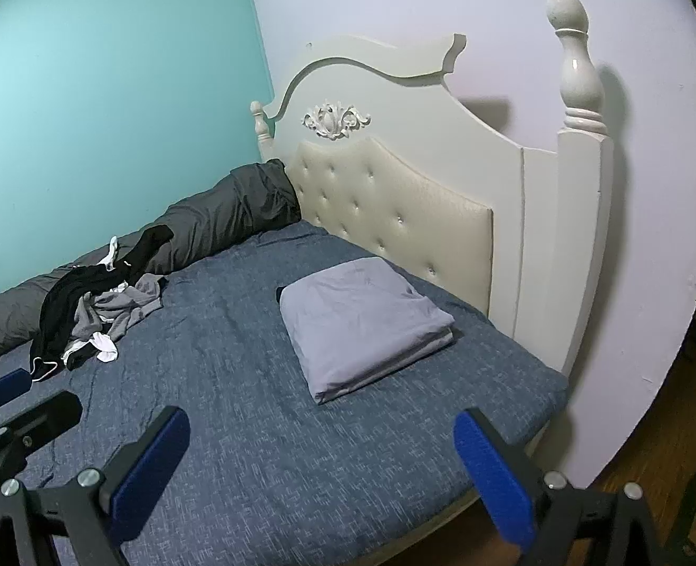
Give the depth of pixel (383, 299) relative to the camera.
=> Approx. 0.621 m
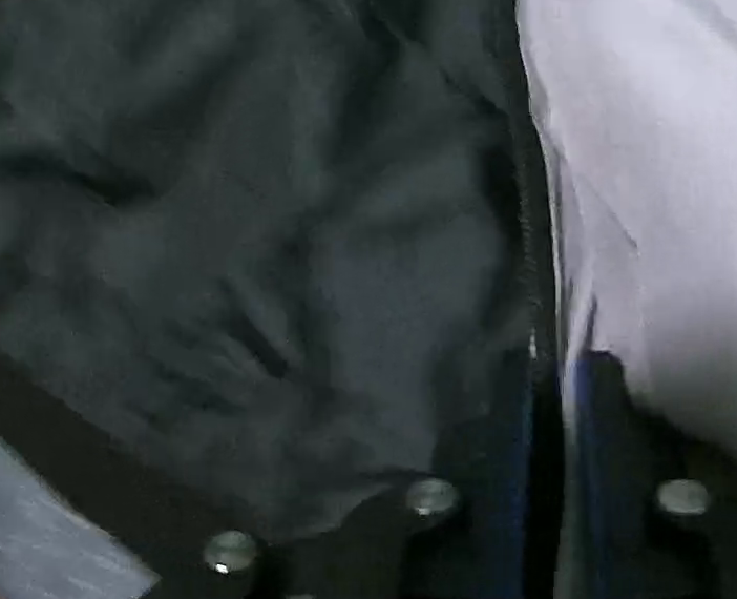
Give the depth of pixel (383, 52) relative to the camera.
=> Approx. 0.162 m
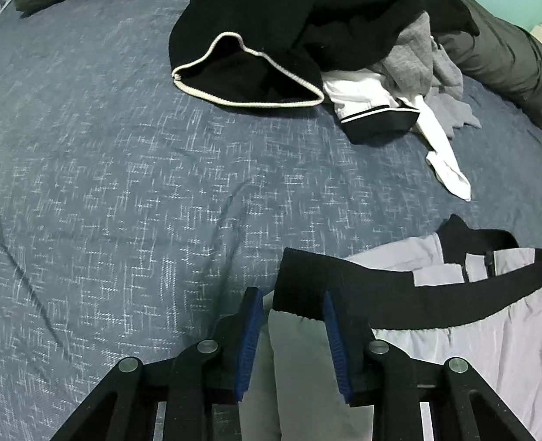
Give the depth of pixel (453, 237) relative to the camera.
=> Approx. 0.245 m
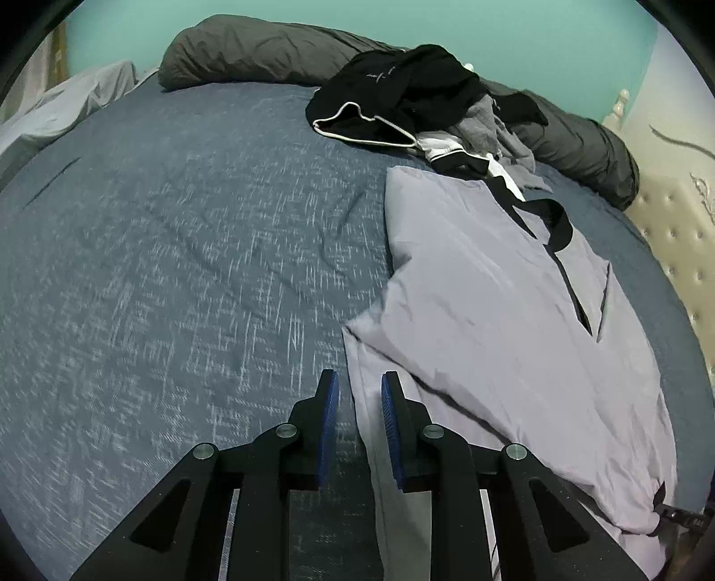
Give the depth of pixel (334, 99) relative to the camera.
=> Approx. 0.373 m
